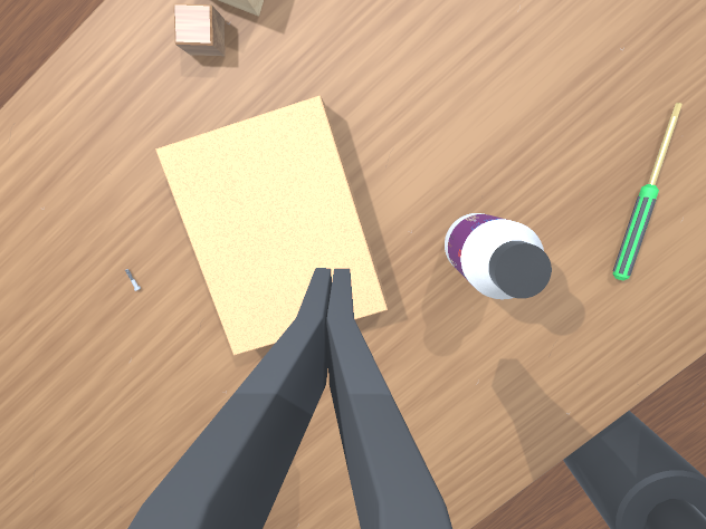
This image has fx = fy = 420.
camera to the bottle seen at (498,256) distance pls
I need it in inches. Seen from the camera, the bottle seen at (498,256) lies at a depth of 8.6 inches.
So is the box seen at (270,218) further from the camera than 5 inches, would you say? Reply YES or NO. YES
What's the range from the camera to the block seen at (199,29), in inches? From where the picture was taken, the block seen at (199,29) is about 11.0 inches away.
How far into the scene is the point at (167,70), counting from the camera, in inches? Measured from the camera, the point at (167,70) is 12.3 inches away.
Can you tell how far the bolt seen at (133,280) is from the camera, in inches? From where the picture was taken, the bolt seen at (133,280) is about 13.3 inches away.
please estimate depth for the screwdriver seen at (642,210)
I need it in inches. Relative to the camera, the screwdriver seen at (642,210) sits at a depth of 11.8 inches.
